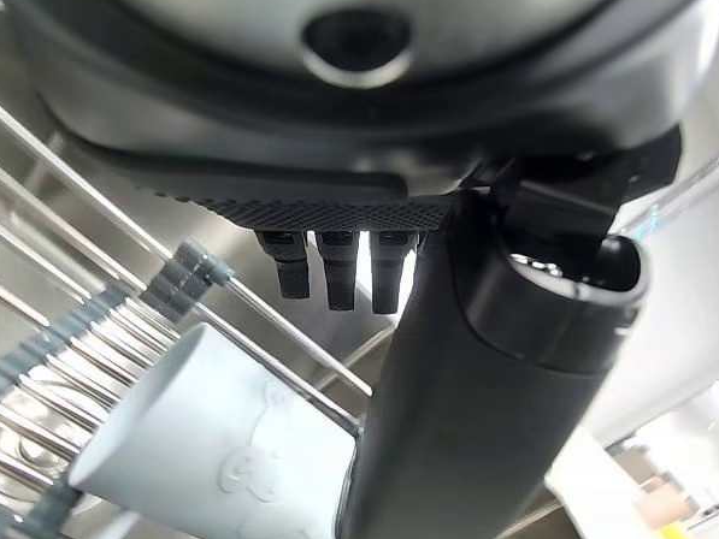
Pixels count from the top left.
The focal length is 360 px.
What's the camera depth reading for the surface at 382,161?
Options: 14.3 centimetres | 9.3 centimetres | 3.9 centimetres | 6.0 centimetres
6.0 centimetres

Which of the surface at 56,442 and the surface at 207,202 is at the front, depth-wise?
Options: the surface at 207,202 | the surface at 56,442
the surface at 207,202

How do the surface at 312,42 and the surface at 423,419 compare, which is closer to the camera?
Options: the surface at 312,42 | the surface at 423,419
the surface at 312,42

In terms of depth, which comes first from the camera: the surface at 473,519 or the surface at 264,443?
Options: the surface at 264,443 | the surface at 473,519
the surface at 473,519

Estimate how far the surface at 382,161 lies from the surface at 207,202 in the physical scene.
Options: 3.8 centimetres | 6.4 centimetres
3.8 centimetres

